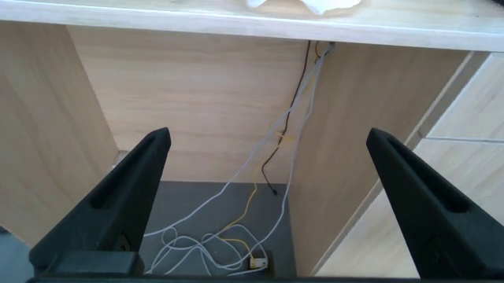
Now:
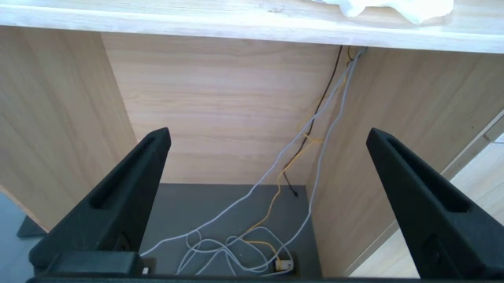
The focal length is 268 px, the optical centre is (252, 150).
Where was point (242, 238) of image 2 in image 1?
[218, 236]
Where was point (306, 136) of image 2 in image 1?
[279, 134]
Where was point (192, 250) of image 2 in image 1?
[167, 247]
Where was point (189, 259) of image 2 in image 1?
[163, 255]
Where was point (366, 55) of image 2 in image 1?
[331, 53]
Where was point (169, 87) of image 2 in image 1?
[141, 83]
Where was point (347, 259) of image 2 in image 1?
[315, 257]
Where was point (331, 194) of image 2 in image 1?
[304, 192]
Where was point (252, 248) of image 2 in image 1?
[227, 245]
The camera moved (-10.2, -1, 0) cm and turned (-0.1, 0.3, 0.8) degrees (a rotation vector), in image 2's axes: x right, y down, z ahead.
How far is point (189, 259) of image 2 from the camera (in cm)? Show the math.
Same point in image 1: (163, 255)
Lens distortion: small
With the camera's turn undone = (163, 255) rotated by (0.1, -0.3, -0.8) degrees = (163, 256)
Parallax in x = 163 - 189 = -26 px
Pixels from centre = 163 - 252 = -89 px
Depth = (focal length * move right - pixels from centre * move ahead) / parallax = (268 * (-10.2) - (-89) * 0) / (-26) = (-2733.6 - 0) / (-26) = -2733.6 / (-26) = 105.1 cm
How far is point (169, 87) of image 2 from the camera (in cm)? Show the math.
Same point in image 1: (141, 83)
Lens distortion: small
With the camera's turn undone = (141, 83) rotated by (0.1, -0.3, -0.8) degrees = (138, 84)
Parallax in x = 138 - 169 = -31 px
Pixels from centre = 138 - 252 = -114 px
Depth = (focal length * move right - pixels from centre * move ahead) / parallax = (268 * (-10.2) - (-114) * 0) / (-31) = (-2733.6 - 0) / (-31) = -2733.6 / (-31) = 88.2 cm
